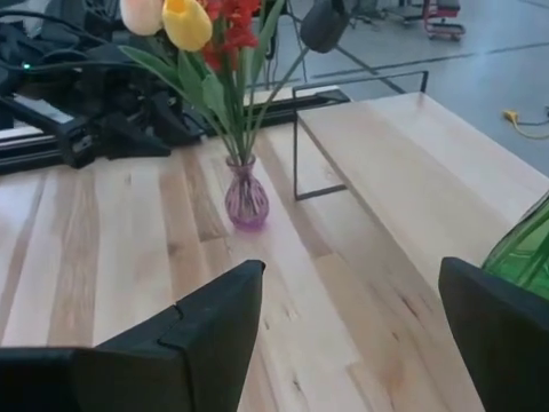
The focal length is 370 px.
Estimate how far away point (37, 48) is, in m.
0.417
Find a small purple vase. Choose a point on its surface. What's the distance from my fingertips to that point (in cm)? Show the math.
Where the fingertips would meet: at (353, 271), depth ≈ 10.9 cm
Small purple vase: at (245, 199), depth ≈ 49.8 cm
Forward = object depth − fingertip depth = 49.8 − 10.9 = 38.9 cm
Right of the fingertips ≈ -10.7 cm
Down from the fingertips ≈ -3.0 cm
Distance = √(forward² + right² + down²) = √(38.9² + (-10.7)² + (-3.0)²) = 40.5 cm
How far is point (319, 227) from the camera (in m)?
0.538
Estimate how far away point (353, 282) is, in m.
0.462
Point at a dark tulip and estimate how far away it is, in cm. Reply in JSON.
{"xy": [324, 23], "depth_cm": 30.3}
